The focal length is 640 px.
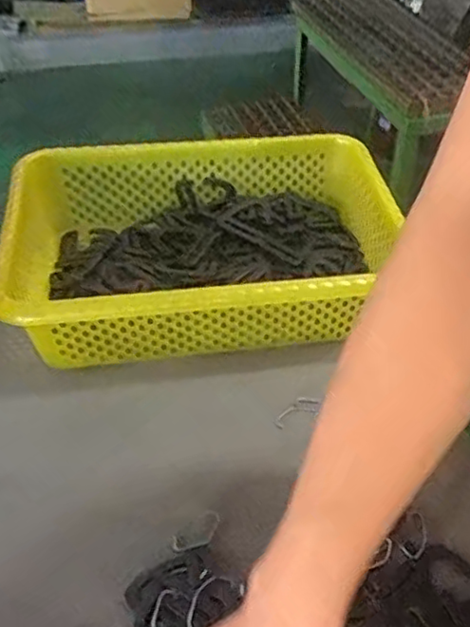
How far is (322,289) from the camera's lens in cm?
52.1

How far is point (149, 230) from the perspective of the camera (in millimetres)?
688

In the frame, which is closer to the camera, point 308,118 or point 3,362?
point 3,362

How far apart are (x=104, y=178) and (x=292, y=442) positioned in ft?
1.173

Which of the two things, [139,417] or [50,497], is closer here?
[50,497]

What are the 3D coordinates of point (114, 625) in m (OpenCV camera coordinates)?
(-0.076, 0.197, 0.401)

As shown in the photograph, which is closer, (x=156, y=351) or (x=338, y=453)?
(x=338, y=453)

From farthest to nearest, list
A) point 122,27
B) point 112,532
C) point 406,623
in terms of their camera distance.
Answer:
point 122,27 > point 112,532 > point 406,623

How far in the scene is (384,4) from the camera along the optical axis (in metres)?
1.630

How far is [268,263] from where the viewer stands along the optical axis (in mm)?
641

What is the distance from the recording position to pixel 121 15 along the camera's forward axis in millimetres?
2616

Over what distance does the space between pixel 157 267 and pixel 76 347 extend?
5.01 inches

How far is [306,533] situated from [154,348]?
1.049ft

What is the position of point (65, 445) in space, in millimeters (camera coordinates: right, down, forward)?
(-131, 103, 510)

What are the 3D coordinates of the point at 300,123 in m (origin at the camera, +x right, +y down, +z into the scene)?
(0.186, -0.523, 1.822)

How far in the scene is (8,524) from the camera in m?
0.461

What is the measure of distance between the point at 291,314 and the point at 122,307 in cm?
14.1

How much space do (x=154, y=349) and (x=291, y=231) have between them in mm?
210

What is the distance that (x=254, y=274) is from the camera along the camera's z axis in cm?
62.8

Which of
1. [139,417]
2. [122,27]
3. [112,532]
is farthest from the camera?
[122,27]

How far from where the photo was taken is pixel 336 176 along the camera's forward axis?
0.713 meters

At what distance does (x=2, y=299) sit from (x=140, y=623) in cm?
25.9

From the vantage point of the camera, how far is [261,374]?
0.560 meters
